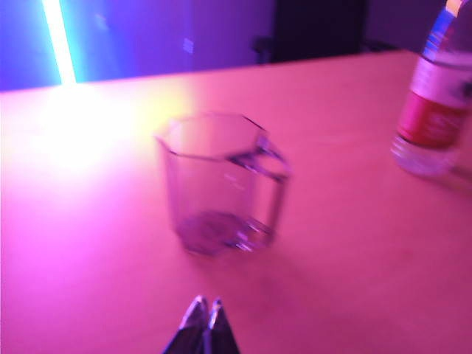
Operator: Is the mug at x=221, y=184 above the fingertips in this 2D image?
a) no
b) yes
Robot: b
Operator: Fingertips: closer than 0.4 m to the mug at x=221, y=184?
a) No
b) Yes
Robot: b
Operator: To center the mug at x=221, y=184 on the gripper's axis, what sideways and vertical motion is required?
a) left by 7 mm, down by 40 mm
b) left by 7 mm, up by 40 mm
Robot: a
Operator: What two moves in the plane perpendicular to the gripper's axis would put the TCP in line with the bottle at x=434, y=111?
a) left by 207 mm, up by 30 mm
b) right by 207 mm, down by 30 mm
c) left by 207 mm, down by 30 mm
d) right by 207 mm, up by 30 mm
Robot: b
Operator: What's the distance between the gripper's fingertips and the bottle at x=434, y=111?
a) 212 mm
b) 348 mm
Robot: b
